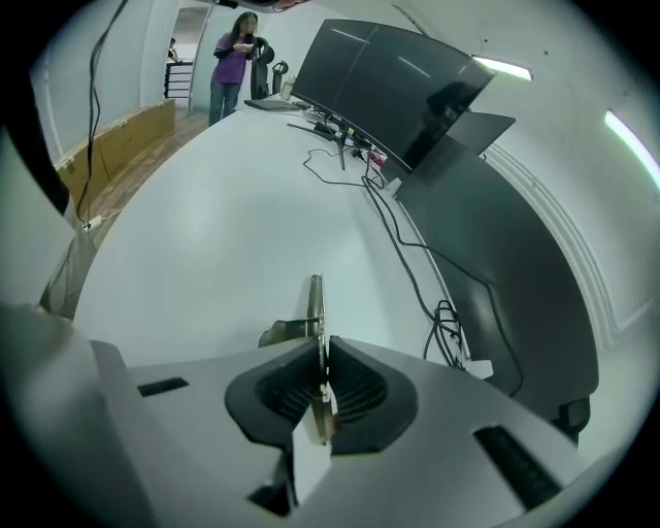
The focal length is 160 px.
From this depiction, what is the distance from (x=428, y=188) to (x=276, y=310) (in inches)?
18.24

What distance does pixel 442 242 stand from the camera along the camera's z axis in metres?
0.327

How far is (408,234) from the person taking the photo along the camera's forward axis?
14.95 inches

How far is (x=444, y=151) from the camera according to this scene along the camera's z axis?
304 millimetres

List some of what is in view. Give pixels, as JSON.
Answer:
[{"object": "metal clip", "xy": [315, 299]}]

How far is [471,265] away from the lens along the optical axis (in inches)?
10.26

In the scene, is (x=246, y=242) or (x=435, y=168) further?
(x=435, y=168)

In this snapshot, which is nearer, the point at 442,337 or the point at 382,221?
the point at 442,337

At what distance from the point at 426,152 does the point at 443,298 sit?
36.4 centimetres

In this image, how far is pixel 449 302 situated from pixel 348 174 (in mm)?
424

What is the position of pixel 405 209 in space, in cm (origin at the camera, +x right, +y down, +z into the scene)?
(23.6, -15.9, 43.7)

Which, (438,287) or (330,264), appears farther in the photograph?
(438,287)

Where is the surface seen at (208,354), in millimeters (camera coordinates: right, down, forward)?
(-104, 80, 103)

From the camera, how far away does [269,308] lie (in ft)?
0.489

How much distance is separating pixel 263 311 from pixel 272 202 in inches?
6.54

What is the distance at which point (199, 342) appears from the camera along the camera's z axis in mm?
104

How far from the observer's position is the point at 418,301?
0.843 ft

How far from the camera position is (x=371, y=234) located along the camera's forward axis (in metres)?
0.299
